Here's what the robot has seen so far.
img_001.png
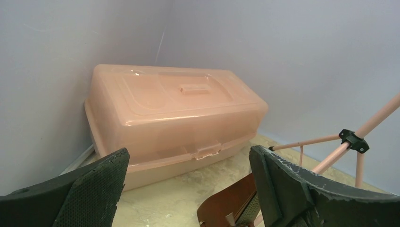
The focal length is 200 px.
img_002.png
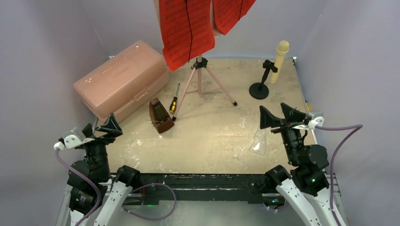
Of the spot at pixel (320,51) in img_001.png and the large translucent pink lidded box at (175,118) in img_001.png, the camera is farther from the spot at pixel (320,51) in img_001.png.
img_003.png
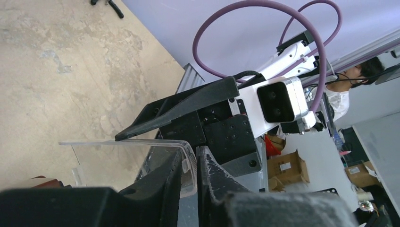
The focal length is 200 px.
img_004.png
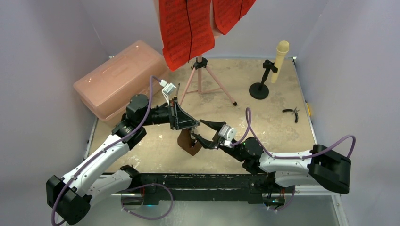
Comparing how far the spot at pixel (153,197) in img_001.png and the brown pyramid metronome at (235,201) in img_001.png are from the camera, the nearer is the brown pyramid metronome at (235,201) in img_001.png.
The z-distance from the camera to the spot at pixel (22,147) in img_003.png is 0.307 m.
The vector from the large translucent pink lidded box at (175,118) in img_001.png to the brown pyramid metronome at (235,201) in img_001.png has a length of 0.187 m.
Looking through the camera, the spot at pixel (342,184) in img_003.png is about 2.263 m away.
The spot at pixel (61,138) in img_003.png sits 0.353 m from the camera.
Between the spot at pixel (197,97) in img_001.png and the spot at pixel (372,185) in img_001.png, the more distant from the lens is the spot at pixel (372,185) in img_001.png.
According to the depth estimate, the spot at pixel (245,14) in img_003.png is 0.634 m from the camera.
